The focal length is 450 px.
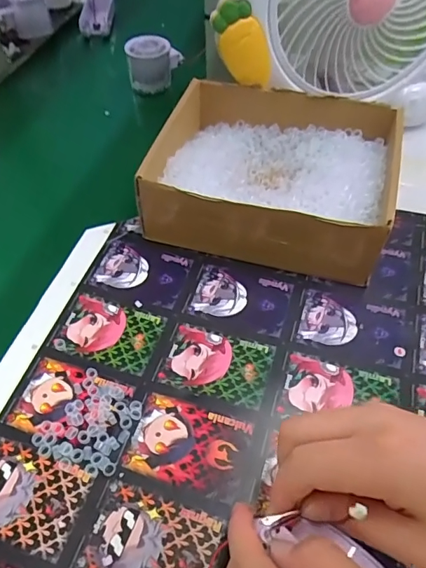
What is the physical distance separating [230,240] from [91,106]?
41.0cm

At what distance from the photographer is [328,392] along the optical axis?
33.3cm

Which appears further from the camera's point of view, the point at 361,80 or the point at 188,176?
the point at 361,80

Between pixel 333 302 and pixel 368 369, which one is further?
pixel 333 302

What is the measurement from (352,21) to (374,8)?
0.025 meters

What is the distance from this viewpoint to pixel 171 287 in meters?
0.397

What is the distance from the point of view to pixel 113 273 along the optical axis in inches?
15.91

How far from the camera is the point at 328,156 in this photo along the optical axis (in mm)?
456

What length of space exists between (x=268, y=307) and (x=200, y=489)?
158 millimetres

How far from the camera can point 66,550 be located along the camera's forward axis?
269mm

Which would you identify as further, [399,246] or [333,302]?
[399,246]

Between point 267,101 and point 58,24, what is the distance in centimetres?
44.1

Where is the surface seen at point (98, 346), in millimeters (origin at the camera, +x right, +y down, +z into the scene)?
(-93, 51, 361)

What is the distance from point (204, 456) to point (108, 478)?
0.066 m

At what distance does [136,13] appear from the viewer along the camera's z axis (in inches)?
43.60

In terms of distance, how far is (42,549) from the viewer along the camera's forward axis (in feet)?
0.881

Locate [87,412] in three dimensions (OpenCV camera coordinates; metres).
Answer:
(-0.091, 0.093, 0.321)

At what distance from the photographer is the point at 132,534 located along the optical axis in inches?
10.85

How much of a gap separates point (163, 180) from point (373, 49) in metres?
0.252

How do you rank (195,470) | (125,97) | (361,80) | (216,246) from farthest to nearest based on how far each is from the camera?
1. (125,97)
2. (361,80)
3. (216,246)
4. (195,470)

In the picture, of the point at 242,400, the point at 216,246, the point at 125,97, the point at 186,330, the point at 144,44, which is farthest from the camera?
the point at 125,97

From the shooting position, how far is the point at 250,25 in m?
0.432

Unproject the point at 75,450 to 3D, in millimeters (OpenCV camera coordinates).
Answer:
(-96, 116, 305)
